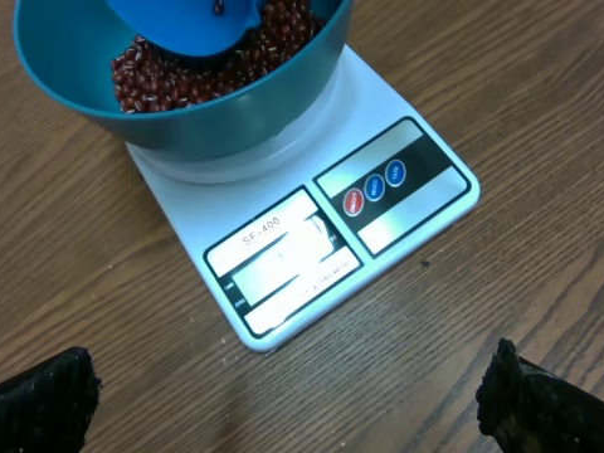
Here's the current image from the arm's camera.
In the image from the wrist camera, what shift lines the gripper up on the small blue scoop? (in cm)

5.1 to the left, 7.3 up

In the image from the wrist camera, what shift lines the gripper up on the teal bowl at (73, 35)? (in cm)

12.3 to the left, 6.9 up

L/R offset to the scale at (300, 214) from the tips? (in cm)

0.2 to the right

Please report the distance between the lens and the small blue scoop. (in cm)

20.1

